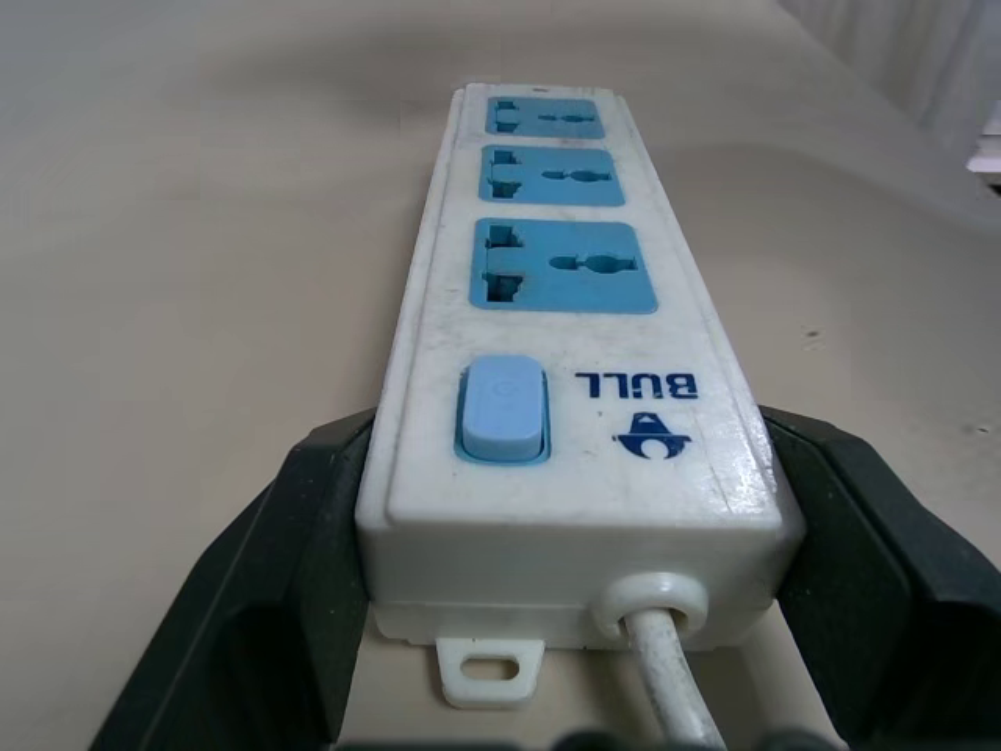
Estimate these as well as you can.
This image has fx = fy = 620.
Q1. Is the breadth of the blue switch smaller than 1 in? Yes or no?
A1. Yes.

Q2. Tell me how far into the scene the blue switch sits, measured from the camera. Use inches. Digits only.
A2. 3.3

